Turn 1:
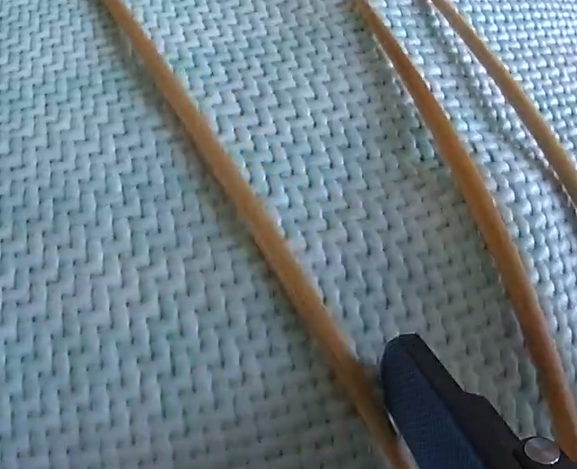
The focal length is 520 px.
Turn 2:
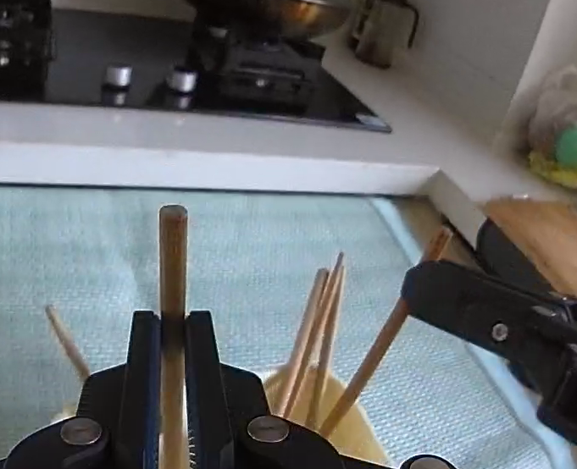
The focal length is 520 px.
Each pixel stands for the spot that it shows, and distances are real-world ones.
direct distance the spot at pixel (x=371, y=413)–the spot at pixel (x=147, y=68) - 56.1 cm
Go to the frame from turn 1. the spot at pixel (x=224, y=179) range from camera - 14.0 cm
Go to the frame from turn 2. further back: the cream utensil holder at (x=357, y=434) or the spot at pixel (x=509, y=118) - The spot at pixel (x=509, y=118)
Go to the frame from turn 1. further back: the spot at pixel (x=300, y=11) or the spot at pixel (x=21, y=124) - The spot at pixel (x=300, y=11)
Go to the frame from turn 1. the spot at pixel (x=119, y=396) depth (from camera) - 11.0 cm
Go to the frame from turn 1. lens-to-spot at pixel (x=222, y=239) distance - 13.2 cm
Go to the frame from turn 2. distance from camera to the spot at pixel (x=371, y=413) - 43.9 cm
